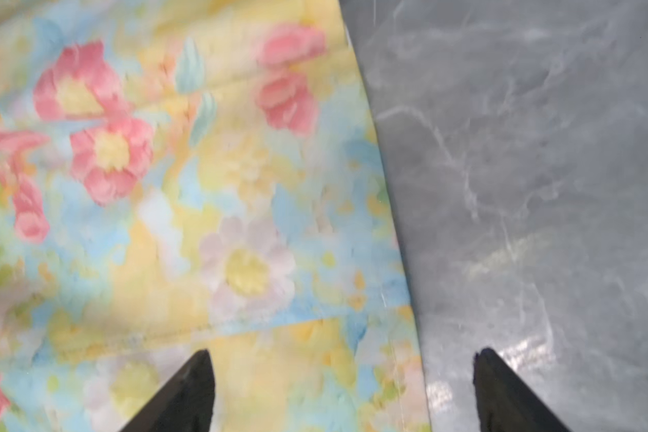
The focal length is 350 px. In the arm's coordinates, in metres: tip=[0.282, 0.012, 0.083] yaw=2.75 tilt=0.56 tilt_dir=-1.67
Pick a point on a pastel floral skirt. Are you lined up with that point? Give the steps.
Pastel floral skirt: at (127, 201)
Going straight down, the gripper lands at: (366, 293)
Error right in the image ≈ -0.126 m
Error up in the image ≈ 0.041 m
Image right, in the arm's axes = (cos(yaw), sin(yaw)) = (cos(2.75), sin(2.75)) = (-0.924, 0.382)
Image up, in the arm's axes = (-sin(yaw), cos(yaw)) = (-0.382, -0.924)
Move = error right × image right + error up × image up = -0.126 × (-0.924, 0.382) + 0.041 × (-0.382, -0.924) = (0.101, -0.086) m
Target = tip + move = (0.282, 0.012) + (0.101, -0.086) = (0.383, -0.074) m
Length of the move = √(0.101² + (-0.086)²) = 0.133 m
Lined up (within 0.02 m)? 0.133 ≥ 0.02, so no
